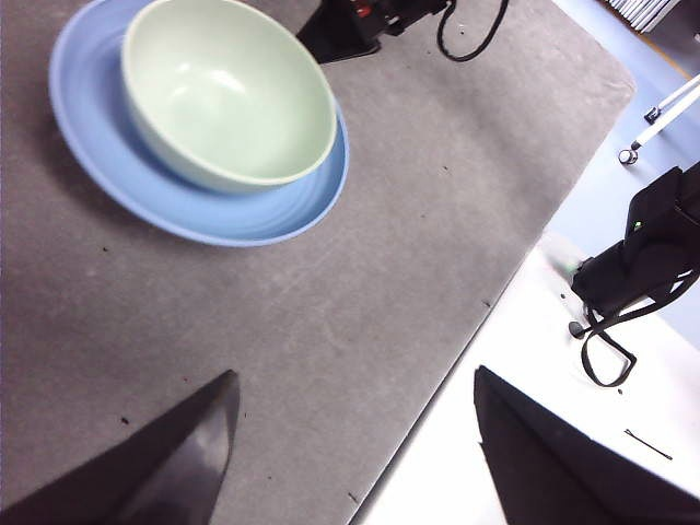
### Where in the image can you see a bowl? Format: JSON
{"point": [224, 93]}

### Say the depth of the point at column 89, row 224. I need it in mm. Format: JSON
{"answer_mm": 357}

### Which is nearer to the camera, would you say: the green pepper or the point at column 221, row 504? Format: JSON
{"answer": null}

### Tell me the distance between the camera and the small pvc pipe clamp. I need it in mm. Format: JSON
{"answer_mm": null}

